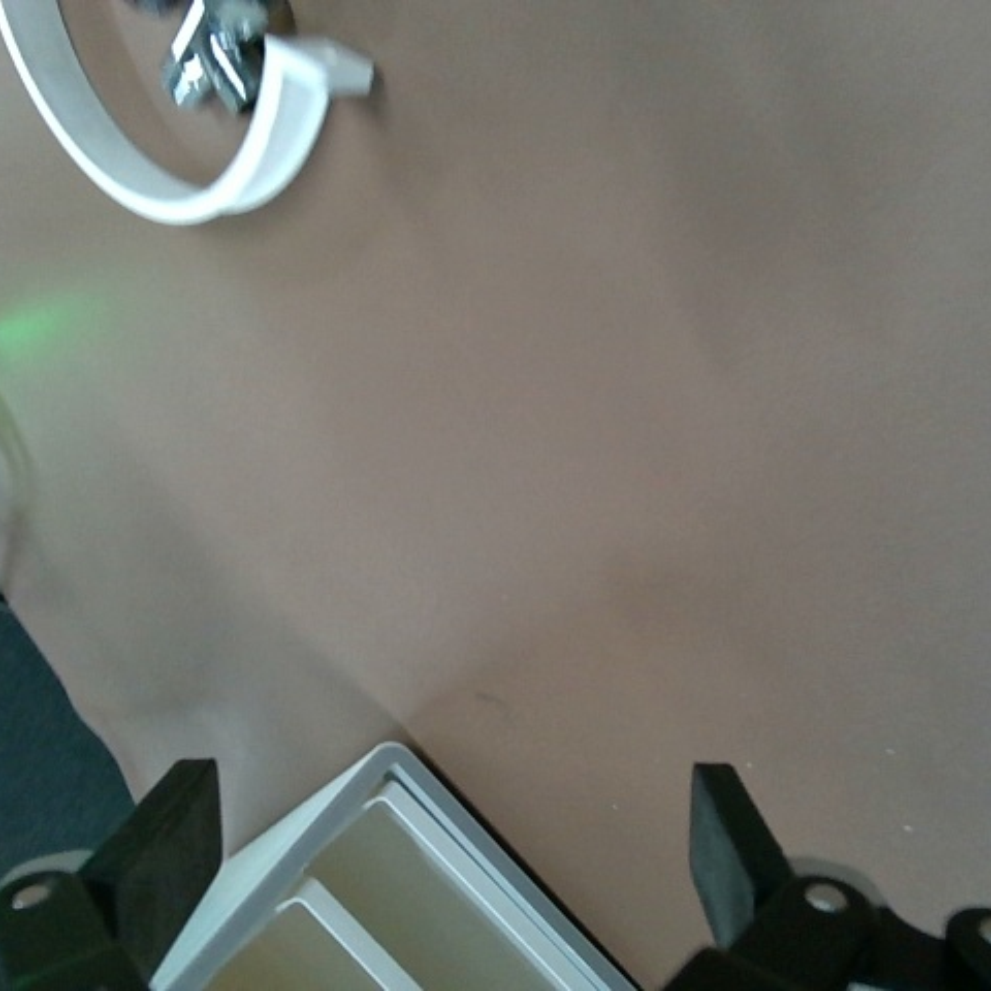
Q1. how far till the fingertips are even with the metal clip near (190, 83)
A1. 13.9 centimeters ahead.

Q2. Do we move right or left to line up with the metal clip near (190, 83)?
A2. From what I can see, left.

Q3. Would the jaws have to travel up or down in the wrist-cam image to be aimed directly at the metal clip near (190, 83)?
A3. Up in the wrist-cam view.

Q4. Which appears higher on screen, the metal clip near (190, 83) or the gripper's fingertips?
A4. In the picture, the metal clip near (190, 83) appears higher than the gripper's fingertips.

